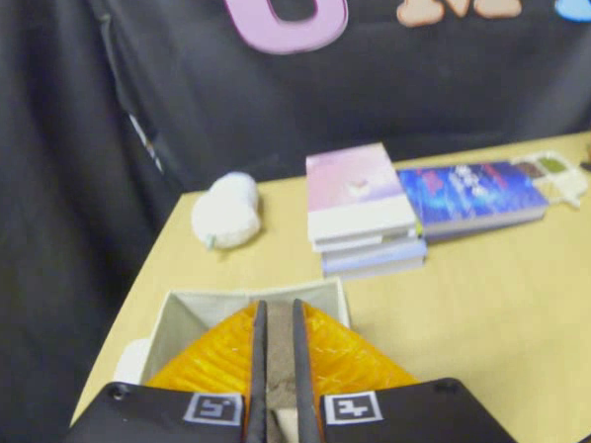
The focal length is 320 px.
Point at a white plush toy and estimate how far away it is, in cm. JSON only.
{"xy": [226, 210], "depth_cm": 57.4}
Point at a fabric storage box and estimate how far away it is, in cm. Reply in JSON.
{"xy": [201, 307], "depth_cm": 32.7}
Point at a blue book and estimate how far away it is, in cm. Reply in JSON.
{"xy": [472, 196], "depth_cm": 48.7}
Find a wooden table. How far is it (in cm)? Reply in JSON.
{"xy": [537, 310], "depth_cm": 31.7}
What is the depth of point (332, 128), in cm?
81.5
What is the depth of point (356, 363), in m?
0.090
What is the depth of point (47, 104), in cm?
55.2
